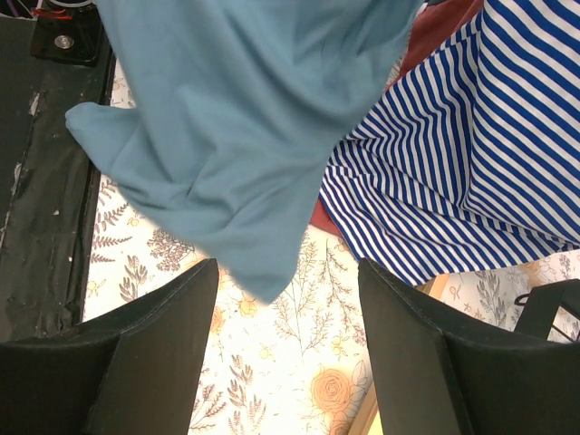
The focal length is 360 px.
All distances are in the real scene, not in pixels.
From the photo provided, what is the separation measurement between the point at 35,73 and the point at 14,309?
0.867 feet

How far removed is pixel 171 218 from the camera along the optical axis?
35.6 cm

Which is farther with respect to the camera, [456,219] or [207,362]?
[456,219]

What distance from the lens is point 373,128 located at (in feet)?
1.25

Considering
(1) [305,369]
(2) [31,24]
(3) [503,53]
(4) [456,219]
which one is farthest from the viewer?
(2) [31,24]

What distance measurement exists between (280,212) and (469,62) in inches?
8.53

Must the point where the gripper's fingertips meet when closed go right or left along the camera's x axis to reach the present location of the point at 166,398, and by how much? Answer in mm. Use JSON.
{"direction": "left", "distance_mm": 30}

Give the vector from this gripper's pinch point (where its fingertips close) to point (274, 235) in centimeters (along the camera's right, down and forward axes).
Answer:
(-1.5, -0.5, 21.6)

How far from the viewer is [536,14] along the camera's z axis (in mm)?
225

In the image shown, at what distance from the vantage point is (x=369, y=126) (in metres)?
0.38

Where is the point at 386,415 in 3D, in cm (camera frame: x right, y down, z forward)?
(2.9, 5.9, 10.6)

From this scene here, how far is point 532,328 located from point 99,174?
489mm

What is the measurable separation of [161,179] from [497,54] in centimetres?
30.7

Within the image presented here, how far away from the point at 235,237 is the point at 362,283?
9.00 inches

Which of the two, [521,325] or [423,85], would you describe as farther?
[521,325]

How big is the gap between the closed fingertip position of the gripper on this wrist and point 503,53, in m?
0.23

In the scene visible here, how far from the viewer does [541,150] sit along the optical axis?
0.883 feet

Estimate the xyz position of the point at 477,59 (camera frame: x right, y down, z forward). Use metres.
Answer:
(0.150, -0.130, 0.282)

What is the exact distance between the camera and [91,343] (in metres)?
0.06

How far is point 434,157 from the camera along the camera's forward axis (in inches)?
14.19

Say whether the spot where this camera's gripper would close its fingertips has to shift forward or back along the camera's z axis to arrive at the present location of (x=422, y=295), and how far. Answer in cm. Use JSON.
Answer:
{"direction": "back", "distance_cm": 4.9}

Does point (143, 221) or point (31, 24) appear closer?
point (143, 221)

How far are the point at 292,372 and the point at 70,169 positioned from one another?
1.021 ft

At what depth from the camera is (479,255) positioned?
1.227 feet

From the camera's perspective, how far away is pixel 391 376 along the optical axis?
10.2cm

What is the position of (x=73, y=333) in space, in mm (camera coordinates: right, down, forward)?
(-44, 23, 72)

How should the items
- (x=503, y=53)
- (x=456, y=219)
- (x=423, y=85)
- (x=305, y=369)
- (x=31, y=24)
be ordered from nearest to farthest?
(x=503, y=53), (x=423, y=85), (x=305, y=369), (x=456, y=219), (x=31, y=24)
